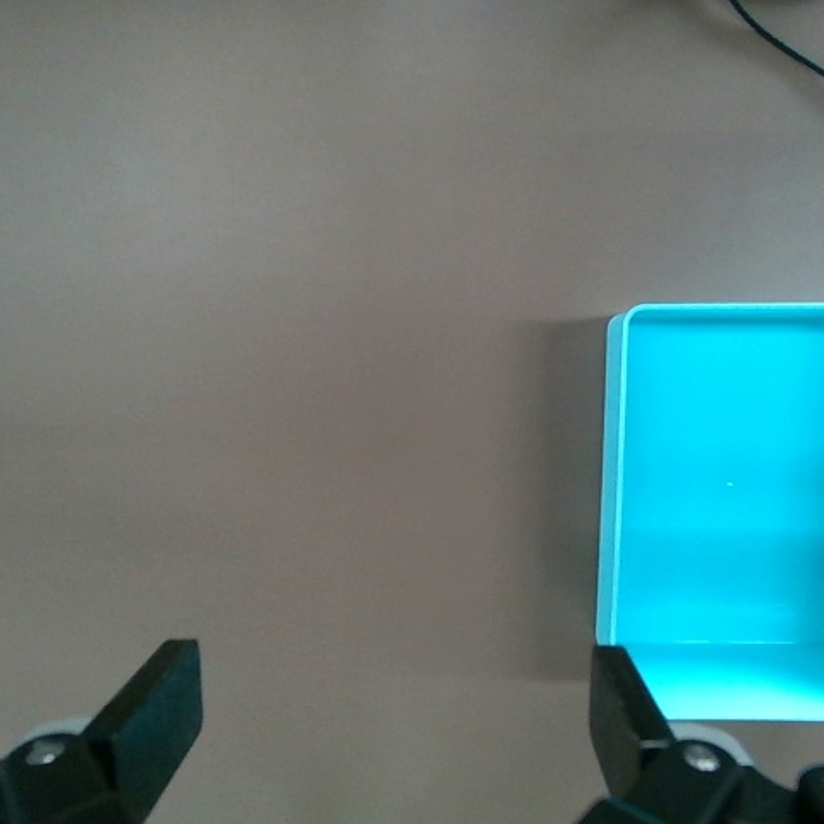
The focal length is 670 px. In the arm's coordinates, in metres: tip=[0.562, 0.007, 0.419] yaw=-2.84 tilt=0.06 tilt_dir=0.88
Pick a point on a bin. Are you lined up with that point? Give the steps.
Bin: at (611, 483)
Going straight down, the gripper lands at: (451, 412)
Error right in the picture ≈ 0.132 m
Error up in the picture ≈ -0.051 m
Picture right, in the arm's axes = (cos(yaw), sin(yaw)) = (cos(-2.84), sin(-2.84)) = (-0.955, -0.297)
Picture up, in the arm's axes = (-sin(yaw), cos(yaw)) = (0.297, -0.955)
Move = error right × picture right + error up × picture up = 0.132 × (-0.955, -0.297) + (-0.051) × (0.297, -0.955) = (-0.141, 0.010) m
New position = tip + move = (0.562, 0.007) + (-0.141, 0.010) = (0.421, 0.017) m
Length of the move = √((-0.141)² + 0.010²) = 0.141 m
Lined up (within 0.02 m)? 0.141 ≥ 0.02, so no
